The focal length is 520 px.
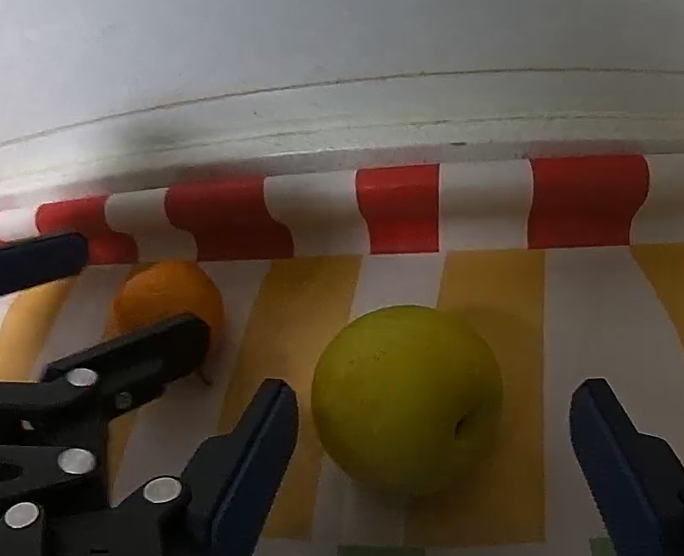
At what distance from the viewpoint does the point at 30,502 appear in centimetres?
8.0

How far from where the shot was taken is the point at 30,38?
17.5 centimetres

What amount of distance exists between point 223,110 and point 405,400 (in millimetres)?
135

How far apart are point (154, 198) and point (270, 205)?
49mm

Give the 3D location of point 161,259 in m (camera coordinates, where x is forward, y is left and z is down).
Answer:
(0.223, 0.081, -0.007)

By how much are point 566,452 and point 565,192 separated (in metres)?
0.09

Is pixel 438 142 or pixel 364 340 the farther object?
pixel 438 142

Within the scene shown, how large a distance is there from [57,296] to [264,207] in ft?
0.40

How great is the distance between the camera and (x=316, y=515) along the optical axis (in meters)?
0.14

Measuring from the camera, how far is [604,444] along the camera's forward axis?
3.33 inches

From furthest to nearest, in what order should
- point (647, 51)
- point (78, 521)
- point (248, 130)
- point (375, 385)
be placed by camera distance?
point (248, 130) → point (647, 51) → point (375, 385) → point (78, 521)

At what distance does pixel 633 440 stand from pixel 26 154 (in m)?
0.27

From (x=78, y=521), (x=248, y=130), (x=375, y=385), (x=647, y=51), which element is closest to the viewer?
(x=78, y=521)

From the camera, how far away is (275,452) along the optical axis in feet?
0.34

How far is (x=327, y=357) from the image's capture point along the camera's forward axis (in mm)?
130

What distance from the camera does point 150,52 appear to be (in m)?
0.18

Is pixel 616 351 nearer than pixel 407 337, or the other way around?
pixel 407 337

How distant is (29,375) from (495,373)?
0.19 metres

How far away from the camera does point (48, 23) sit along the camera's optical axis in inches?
6.66

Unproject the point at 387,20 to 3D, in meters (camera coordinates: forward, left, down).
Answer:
(0.158, -0.013, -0.085)

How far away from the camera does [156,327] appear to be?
0.14 meters

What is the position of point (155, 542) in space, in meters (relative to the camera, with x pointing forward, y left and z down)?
(0.068, 0.030, 0.040)

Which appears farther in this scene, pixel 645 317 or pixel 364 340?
pixel 645 317
